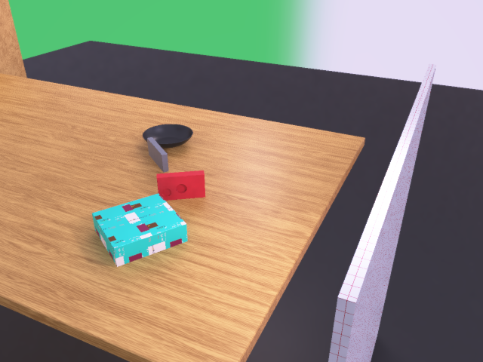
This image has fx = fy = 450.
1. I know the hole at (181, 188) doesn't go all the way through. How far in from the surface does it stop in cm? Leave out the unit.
1.0
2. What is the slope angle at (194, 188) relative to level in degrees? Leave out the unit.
90
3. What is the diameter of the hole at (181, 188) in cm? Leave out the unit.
2.8
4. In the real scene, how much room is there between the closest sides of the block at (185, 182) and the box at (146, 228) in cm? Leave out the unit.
4.2
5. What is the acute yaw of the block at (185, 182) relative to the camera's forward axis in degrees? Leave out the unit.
80
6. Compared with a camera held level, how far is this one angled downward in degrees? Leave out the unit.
30
